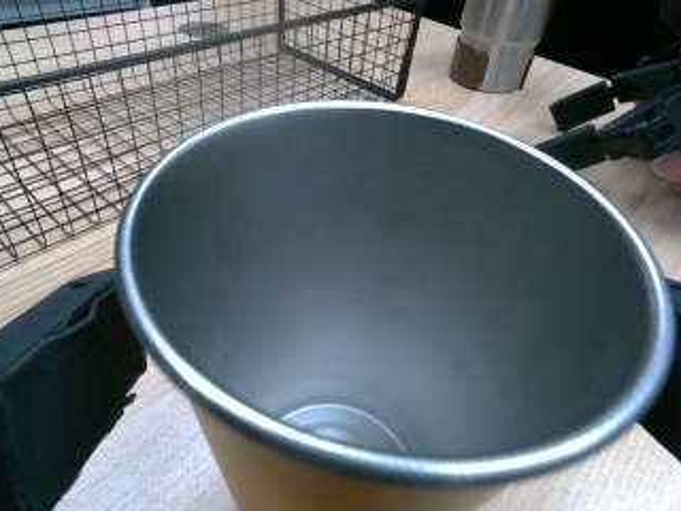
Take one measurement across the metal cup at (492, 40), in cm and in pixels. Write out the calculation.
True size ≈ 6.3 cm
Edges: (460, 33), (534, 50)
Size in the image = √((534 − 460)² + (50 − 33)²) = 76 px
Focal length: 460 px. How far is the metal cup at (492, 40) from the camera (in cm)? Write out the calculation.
Depth = focal length × true size / size in the image = 460 × 6.3 / 76 = 38.1 cm
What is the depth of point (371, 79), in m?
0.396
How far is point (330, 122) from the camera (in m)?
0.105
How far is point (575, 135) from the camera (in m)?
0.274
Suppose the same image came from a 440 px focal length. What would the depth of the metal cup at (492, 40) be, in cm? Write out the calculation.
Depth = focal length × true size / size in the image = 440 × 6.3 / 76 = 36.5 cm
